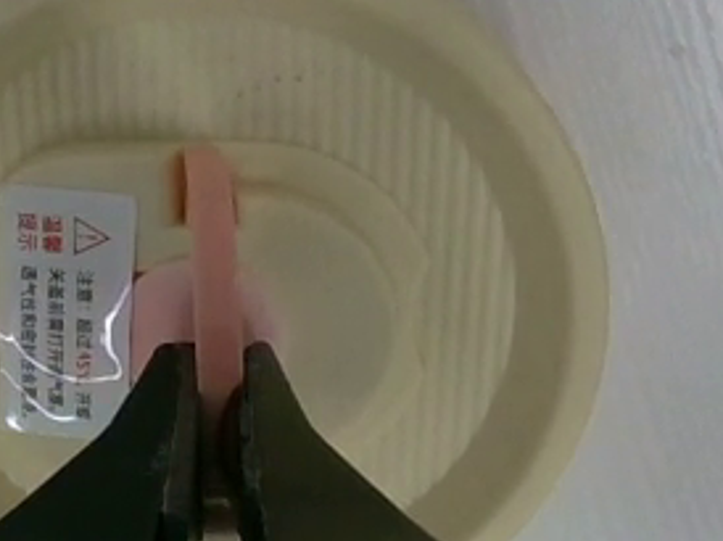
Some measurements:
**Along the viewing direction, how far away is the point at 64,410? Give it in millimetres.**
~153 mm

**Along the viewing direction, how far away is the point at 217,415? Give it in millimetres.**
~119 mm

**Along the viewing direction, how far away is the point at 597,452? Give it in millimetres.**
~230 mm

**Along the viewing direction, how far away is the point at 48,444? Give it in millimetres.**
~156 mm

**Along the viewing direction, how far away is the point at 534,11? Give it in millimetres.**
~194 mm

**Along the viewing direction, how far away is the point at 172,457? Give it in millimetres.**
~99 mm

